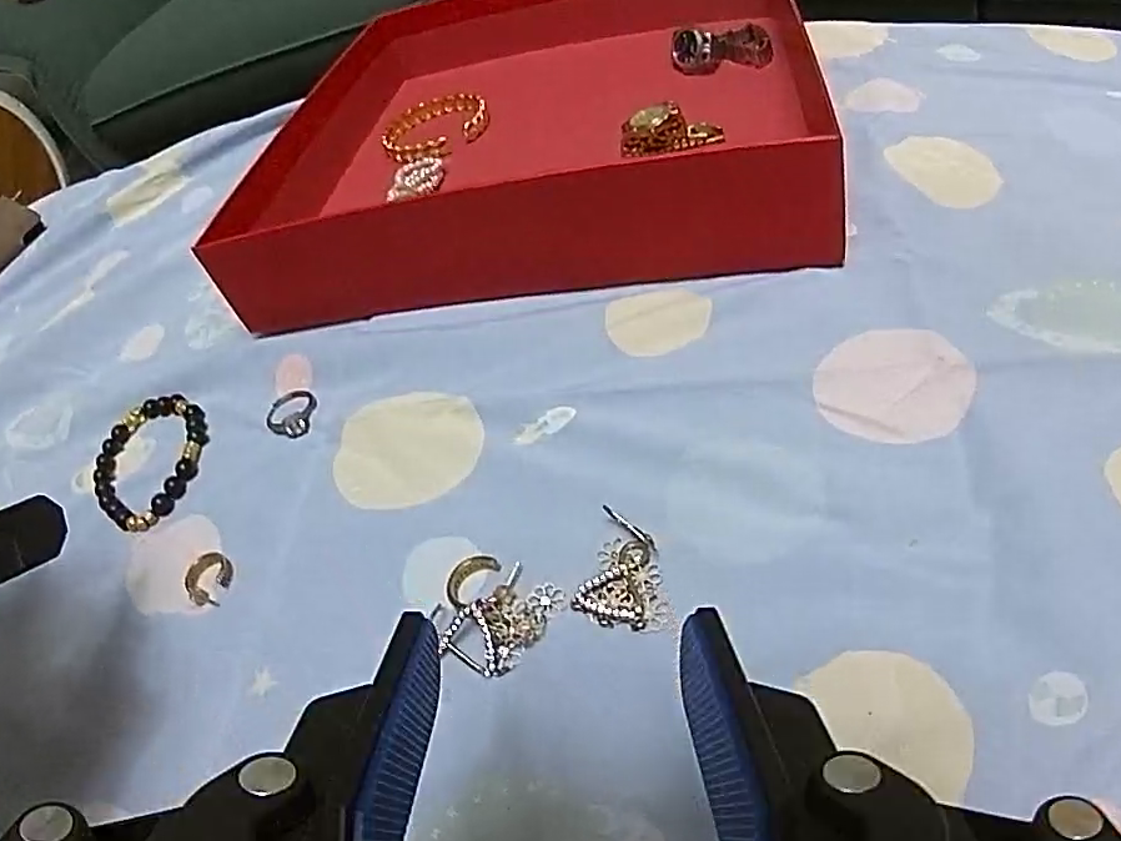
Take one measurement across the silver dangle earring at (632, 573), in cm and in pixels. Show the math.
Actual size ≈ 2.6 cm
Endpoints: (612, 627), (647, 533)
Size in the image = √((647 − 612)² + (627 − 533)²) = 100 px
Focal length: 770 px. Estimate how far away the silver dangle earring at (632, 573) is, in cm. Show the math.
Depth = focal length × actual size / size in the image = 770 × 2.6 / 100 = 20.0 cm
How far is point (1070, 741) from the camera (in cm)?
12.9
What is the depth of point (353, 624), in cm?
20.3
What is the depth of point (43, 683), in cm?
21.9
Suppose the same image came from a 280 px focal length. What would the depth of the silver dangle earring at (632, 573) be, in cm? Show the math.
Depth = focal length × actual size / size in the image = 280 × 2.6 / 100 = 7.3 cm
